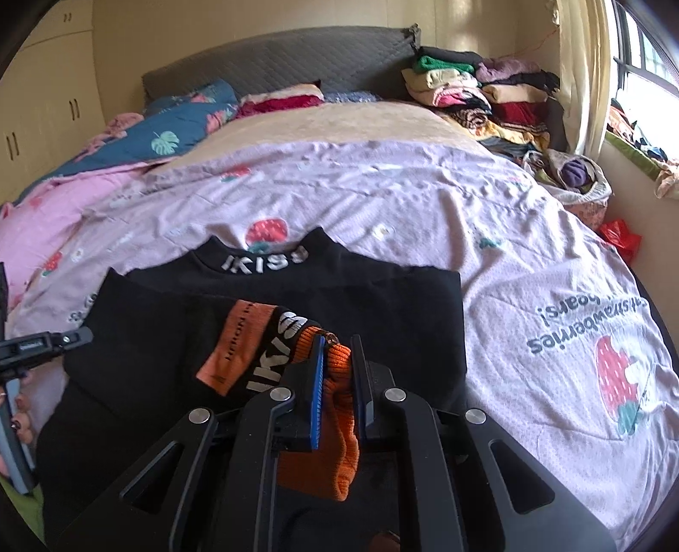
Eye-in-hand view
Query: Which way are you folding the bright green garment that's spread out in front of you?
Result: The garment spread out in front of you is black, not bright green, with one sleeve folded in across it.
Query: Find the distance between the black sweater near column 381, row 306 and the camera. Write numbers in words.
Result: Twenty-two centimetres.
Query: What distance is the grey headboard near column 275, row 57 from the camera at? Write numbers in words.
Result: One hundred thirty-two centimetres.
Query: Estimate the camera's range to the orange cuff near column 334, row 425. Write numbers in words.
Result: Nine centimetres.
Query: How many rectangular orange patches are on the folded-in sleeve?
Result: One patch
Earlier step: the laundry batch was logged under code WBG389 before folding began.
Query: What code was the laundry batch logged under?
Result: The laundry batch was logged under code WBG389.
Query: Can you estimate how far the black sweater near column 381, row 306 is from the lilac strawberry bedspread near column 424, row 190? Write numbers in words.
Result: Twenty-seven centimetres.
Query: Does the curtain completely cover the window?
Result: No, the curtain hangs to one side and the window is visible.
